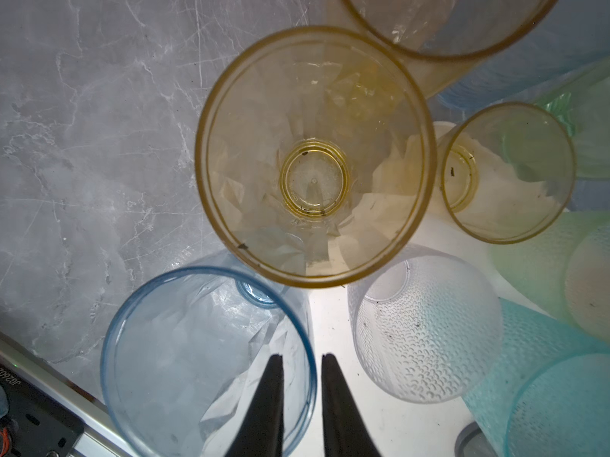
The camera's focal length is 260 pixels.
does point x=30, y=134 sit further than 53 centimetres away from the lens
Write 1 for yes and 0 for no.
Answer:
0
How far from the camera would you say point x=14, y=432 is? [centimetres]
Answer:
26.1 centimetres
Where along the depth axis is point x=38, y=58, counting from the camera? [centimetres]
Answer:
22.2 centimetres
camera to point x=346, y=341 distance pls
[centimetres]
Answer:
24.1 centimetres
